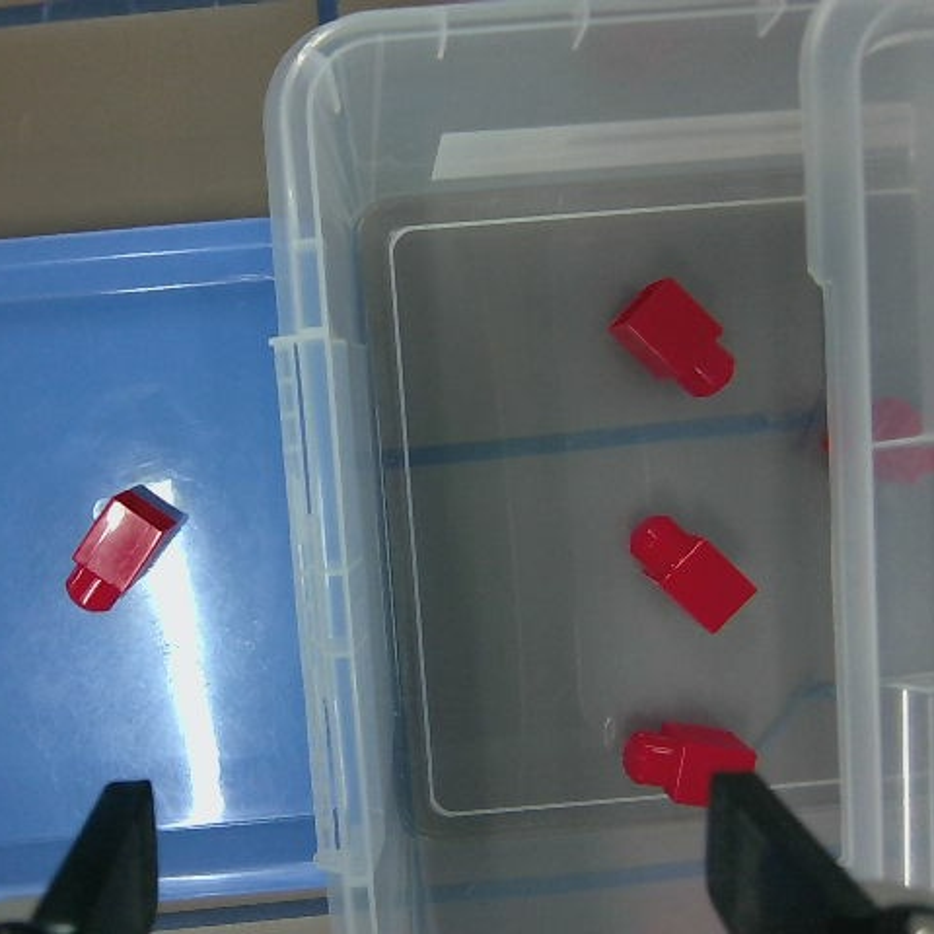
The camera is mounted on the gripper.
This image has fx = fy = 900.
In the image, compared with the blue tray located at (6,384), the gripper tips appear lower.
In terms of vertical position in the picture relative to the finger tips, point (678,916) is further down.
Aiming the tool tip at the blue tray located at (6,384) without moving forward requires 0.193 metres left and 0.067 metres up.
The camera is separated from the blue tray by 0.460 metres.
